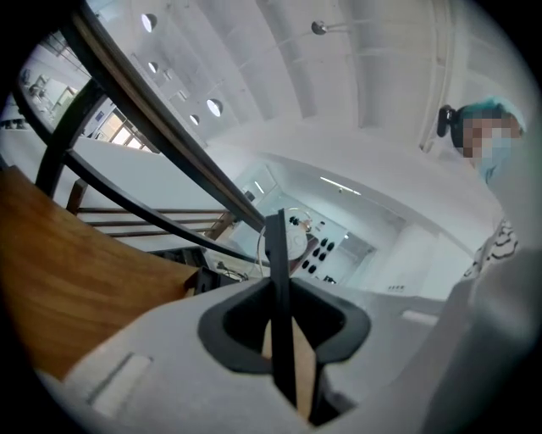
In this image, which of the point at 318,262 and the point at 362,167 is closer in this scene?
the point at 362,167

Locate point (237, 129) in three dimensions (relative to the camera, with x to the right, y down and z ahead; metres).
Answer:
(-1.643, -3.658, 4.668)

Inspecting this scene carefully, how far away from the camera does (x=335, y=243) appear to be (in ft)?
11.278

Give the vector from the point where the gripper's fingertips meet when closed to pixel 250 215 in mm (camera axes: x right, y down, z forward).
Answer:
(-125, -54, 453)

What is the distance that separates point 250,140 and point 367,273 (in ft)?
16.454

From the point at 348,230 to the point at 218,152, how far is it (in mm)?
5387

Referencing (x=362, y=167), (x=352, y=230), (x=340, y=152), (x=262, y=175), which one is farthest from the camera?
(x=262, y=175)

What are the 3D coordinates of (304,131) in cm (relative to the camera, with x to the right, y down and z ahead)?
(67.1, -202.1, 271.2)

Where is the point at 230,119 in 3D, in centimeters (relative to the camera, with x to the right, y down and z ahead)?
(-201.6, -427.3, 466.9)

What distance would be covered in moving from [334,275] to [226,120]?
8090 mm

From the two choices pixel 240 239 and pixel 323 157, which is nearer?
pixel 323 157

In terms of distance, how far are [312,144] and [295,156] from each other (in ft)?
1.501

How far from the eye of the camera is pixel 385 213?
308.3 cm

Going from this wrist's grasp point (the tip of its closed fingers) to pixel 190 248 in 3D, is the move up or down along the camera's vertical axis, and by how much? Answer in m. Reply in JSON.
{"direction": "down", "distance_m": 0.491}

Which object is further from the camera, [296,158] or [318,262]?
[318,262]

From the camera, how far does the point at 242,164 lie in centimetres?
340.5

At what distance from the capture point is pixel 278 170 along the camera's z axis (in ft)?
13.376

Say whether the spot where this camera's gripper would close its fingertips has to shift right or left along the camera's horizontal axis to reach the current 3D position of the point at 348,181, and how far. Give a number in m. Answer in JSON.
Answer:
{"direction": "right", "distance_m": 1.057}

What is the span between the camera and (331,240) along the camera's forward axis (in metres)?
3.509

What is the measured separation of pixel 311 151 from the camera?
7.410 ft

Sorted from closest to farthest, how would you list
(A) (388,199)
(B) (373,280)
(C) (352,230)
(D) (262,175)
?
(A) (388,199) → (B) (373,280) → (C) (352,230) → (D) (262,175)

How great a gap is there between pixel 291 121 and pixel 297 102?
593 mm

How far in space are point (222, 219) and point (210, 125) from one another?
18.362 ft

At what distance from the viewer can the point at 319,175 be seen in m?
2.119

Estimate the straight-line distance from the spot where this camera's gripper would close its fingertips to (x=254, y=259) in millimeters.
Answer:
821

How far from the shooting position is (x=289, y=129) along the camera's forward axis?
3028 millimetres

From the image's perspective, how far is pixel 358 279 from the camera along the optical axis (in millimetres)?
3087
